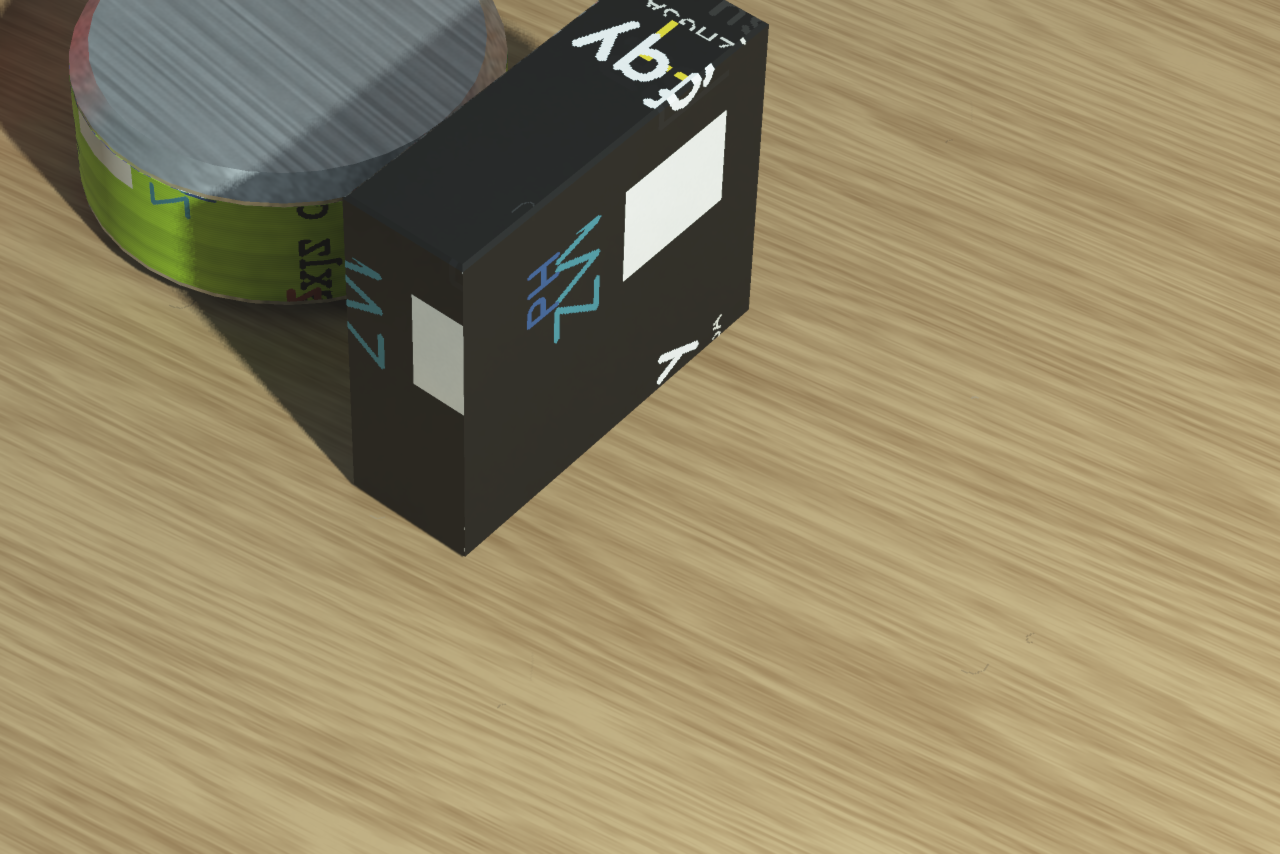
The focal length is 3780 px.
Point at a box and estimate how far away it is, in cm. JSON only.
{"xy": [551, 257], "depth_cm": 65.7}
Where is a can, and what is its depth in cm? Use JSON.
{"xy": [260, 126], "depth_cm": 71.4}
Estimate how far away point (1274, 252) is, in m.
0.749
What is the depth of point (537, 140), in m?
0.656
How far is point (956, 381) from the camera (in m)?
0.723
